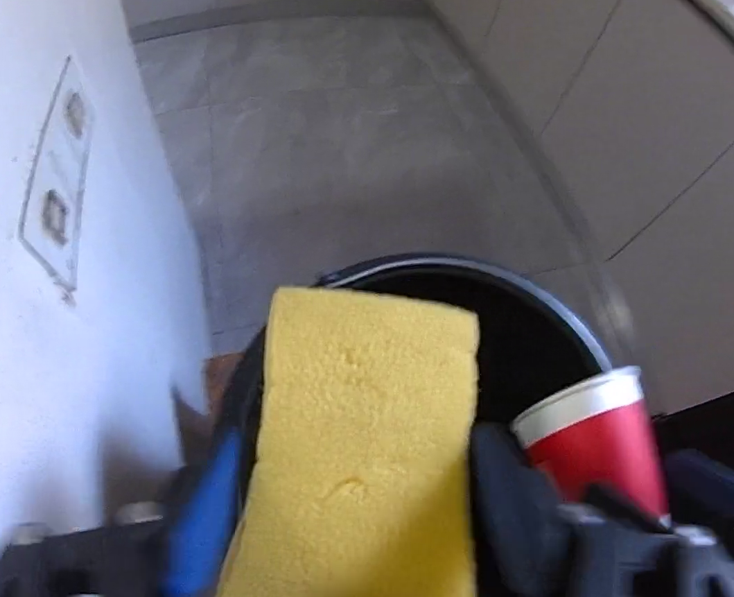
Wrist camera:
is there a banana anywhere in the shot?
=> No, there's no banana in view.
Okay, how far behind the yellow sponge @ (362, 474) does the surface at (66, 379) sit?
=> 11.5 cm
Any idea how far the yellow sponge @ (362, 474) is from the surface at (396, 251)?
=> 96.3 cm
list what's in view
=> A yellow sponge, a red and white cup, a round black bin, a white wall with a socket or switch plate, pale panels and a grey tiled floor.
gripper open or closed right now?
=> Partly open, with something between the fingers
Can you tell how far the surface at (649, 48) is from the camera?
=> 67.0 cm
